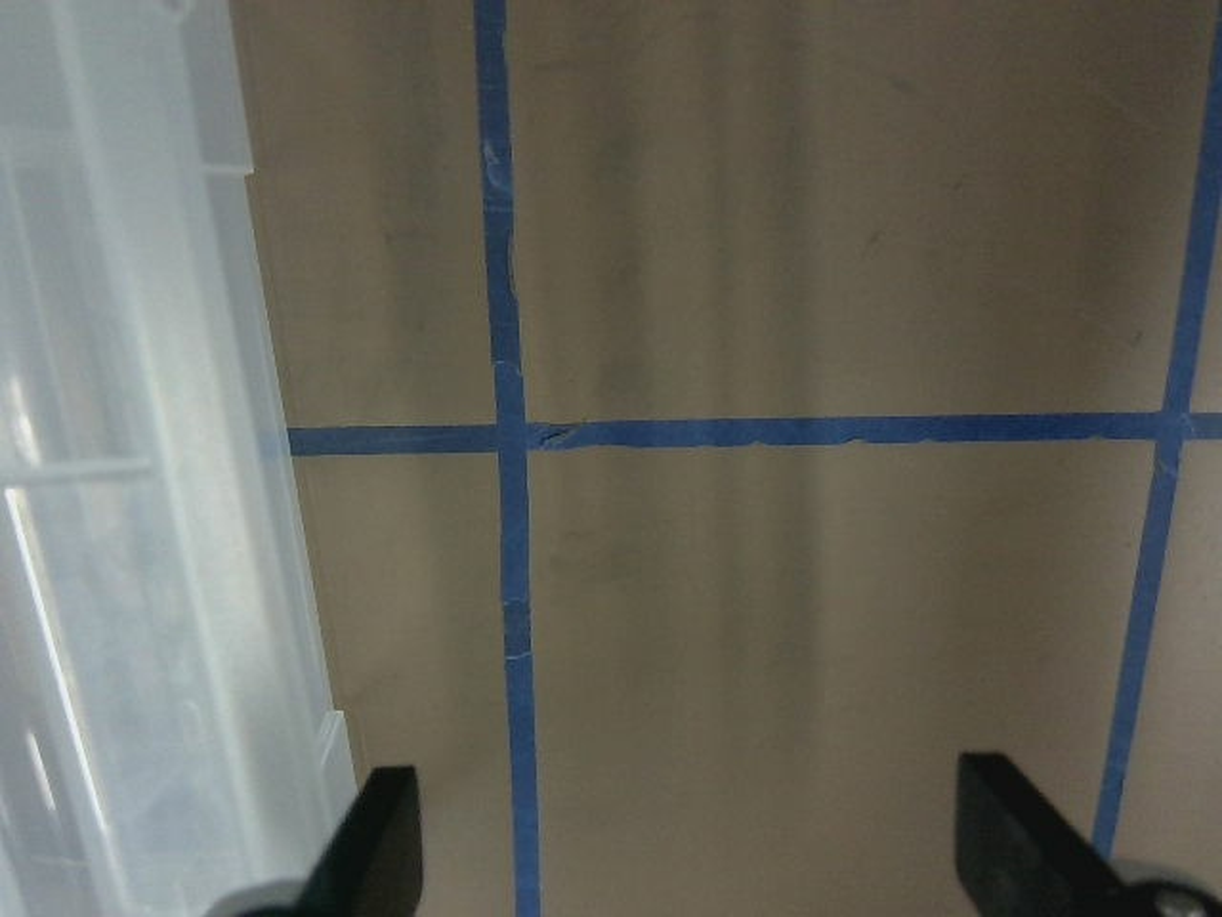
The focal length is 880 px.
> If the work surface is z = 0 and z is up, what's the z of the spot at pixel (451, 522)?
0 millimetres
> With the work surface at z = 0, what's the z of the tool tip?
162 millimetres
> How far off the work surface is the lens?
299 millimetres
